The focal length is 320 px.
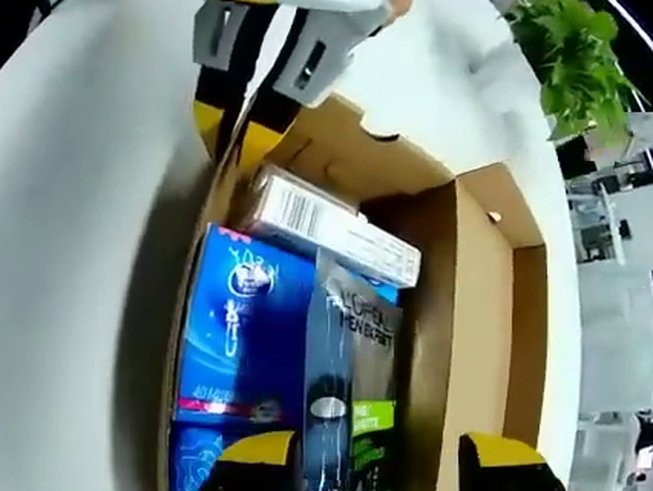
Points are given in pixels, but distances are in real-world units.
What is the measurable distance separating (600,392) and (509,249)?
775 mm

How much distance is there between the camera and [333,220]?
0.634 ft

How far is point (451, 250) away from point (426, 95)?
1.037ft

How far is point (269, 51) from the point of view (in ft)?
0.937

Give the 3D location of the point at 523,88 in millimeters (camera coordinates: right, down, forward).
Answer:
(358, -318, 487)

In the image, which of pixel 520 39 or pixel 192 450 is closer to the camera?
pixel 192 450

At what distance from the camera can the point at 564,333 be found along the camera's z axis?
1.848ft

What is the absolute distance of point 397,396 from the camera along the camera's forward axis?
0.642ft

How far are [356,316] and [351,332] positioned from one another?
1.0 cm

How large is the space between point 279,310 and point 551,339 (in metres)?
0.591

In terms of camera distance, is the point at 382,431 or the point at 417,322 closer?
the point at 382,431

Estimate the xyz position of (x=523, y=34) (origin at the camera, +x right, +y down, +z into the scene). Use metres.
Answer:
(0.329, -0.400, 0.415)

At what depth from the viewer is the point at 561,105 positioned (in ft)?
1.410

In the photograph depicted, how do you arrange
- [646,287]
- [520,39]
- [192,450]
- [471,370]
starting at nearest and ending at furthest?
[192,450]
[471,370]
[520,39]
[646,287]

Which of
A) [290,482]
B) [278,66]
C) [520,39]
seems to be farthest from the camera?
[520,39]

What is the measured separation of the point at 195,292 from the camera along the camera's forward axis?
0.141m

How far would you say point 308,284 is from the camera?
7.07 inches

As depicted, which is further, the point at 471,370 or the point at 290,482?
the point at 471,370

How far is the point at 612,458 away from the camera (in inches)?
22.06

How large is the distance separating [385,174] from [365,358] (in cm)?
13.9

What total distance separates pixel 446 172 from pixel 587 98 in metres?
0.453

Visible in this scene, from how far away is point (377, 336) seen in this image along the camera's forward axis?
18.8cm

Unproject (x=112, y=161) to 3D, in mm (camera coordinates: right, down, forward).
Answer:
(-149, -63, 186)
